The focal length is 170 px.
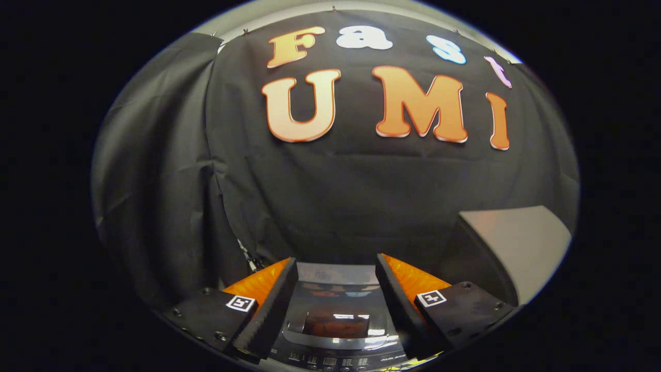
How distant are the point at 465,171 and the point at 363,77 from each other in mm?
578

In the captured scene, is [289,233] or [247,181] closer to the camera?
[247,181]

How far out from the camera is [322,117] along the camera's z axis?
53.8cm

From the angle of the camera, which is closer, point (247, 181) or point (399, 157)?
point (399, 157)

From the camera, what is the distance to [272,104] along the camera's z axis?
0.538 metres

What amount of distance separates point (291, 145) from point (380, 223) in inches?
20.09

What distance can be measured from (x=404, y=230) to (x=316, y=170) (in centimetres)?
47.6

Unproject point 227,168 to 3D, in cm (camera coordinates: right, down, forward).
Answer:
(-46.8, -10.6, 60.8)

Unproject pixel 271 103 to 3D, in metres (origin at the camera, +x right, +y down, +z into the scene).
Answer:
(-0.250, -0.394, 0.537)

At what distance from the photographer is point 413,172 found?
571 millimetres

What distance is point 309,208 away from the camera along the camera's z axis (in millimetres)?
703

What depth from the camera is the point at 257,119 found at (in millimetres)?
574

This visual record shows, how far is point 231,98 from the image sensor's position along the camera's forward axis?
0.521 meters

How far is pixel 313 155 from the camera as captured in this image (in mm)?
608

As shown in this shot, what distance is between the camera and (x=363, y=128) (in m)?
0.536

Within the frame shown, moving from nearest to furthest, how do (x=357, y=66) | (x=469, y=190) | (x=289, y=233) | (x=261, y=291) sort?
(x=261, y=291) < (x=357, y=66) < (x=469, y=190) < (x=289, y=233)

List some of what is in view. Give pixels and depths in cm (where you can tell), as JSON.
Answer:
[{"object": "black cloth wall", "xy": [335, 191], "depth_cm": 65.1}, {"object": "pale grey slab", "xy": [516, 243]}]

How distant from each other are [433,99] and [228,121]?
2.733ft
